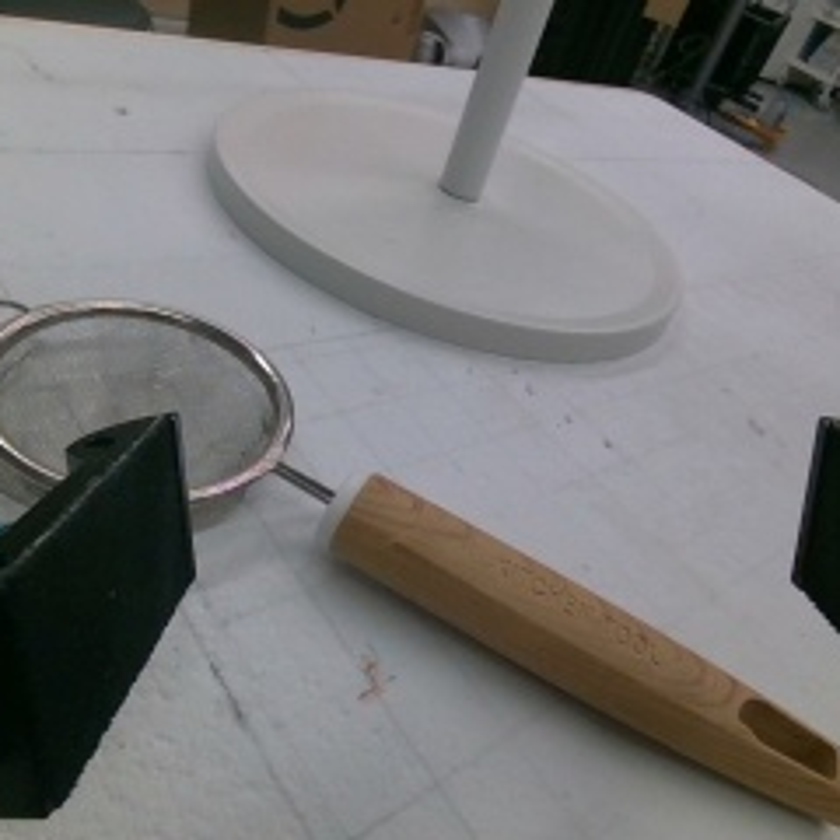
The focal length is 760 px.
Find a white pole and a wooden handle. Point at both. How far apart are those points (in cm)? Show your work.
White pole: pixel (495, 92), depth ≈ 30.3 cm
Wooden handle: pixel (488, 589), depth ≈ 15.8 cm
Difference in the image plane ≈ 16.7 cm
Depth difference = 30.3 − 15.8 = 14.5 cm
Total distance = √(difference in the image plane² + depth difference²) = √(16.7² + 14.5²) = 22.1 cm
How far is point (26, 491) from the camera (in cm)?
15.4
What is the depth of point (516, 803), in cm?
14.2
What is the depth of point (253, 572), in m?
0.16
